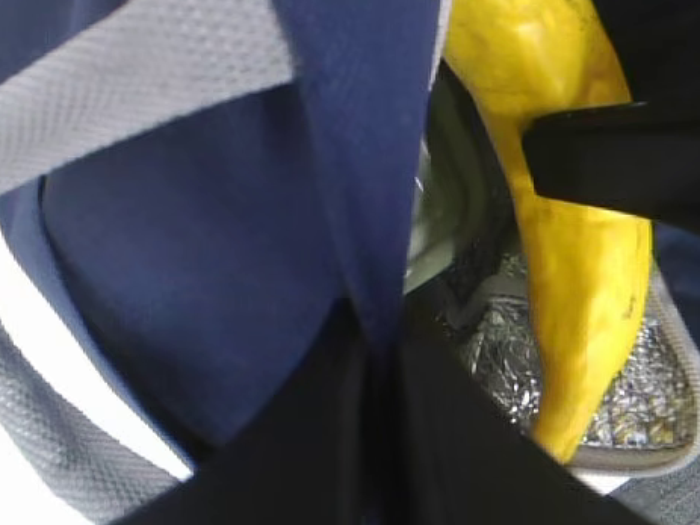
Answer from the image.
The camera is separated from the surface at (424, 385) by 91 millimetres.
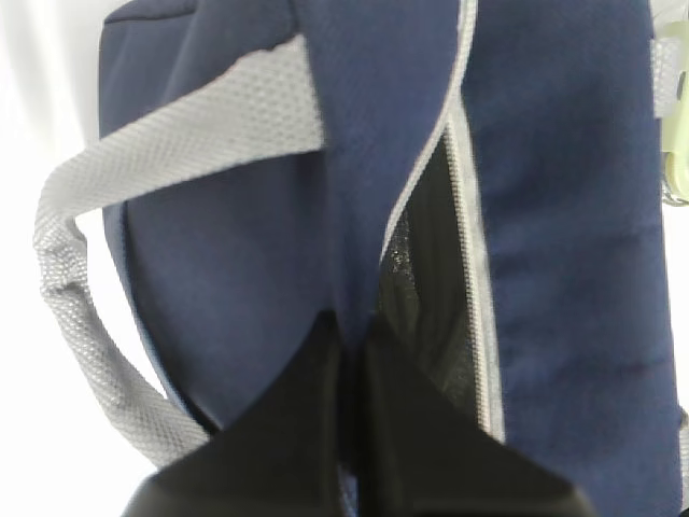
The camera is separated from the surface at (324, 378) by 87 millimetres.
